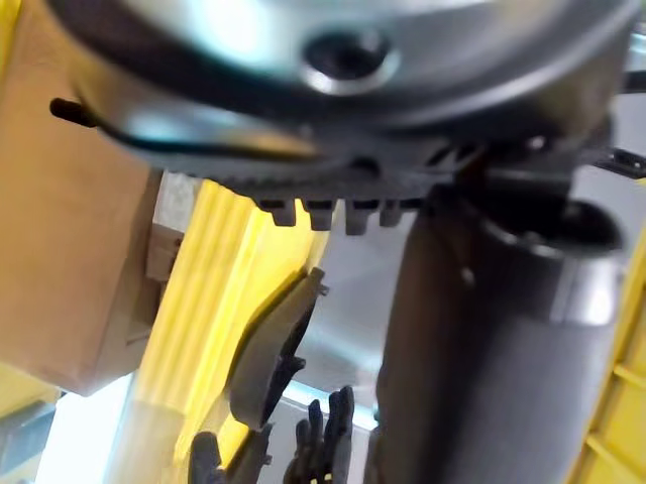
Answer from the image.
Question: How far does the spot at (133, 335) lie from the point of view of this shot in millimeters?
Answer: The camera is 509mm from the spot at (133, 335).

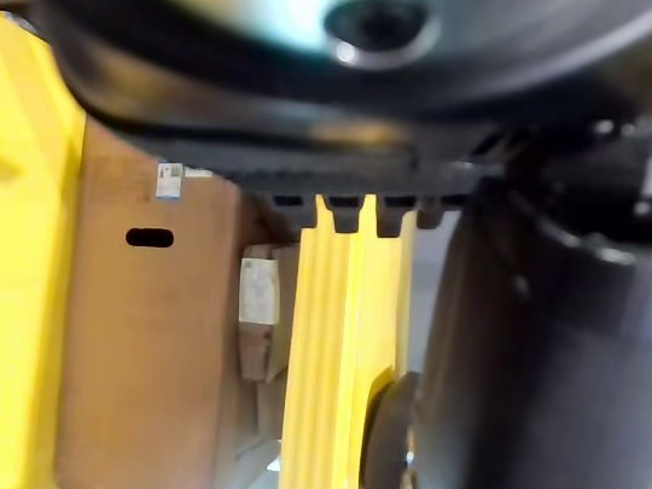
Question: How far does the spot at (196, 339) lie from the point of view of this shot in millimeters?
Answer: The camera is 558mm from the spot at (196, 339).

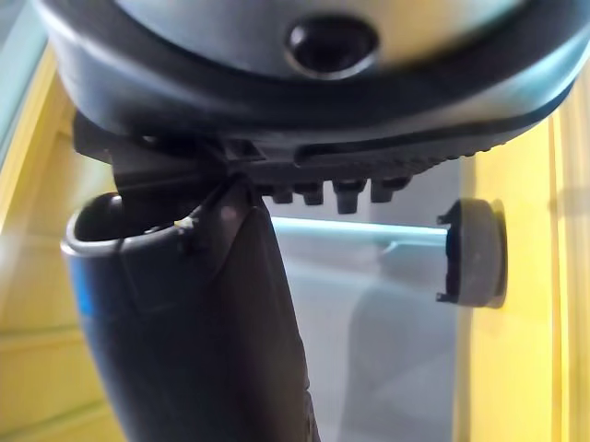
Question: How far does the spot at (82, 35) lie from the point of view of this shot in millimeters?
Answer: The camera is 46mm from the spot at (82, 35).

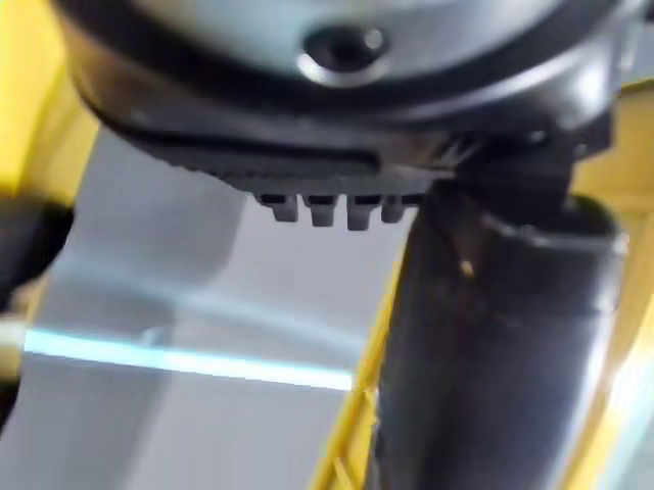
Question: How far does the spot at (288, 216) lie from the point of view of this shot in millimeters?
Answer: The camera is 106mm from the spot at (288, 216).

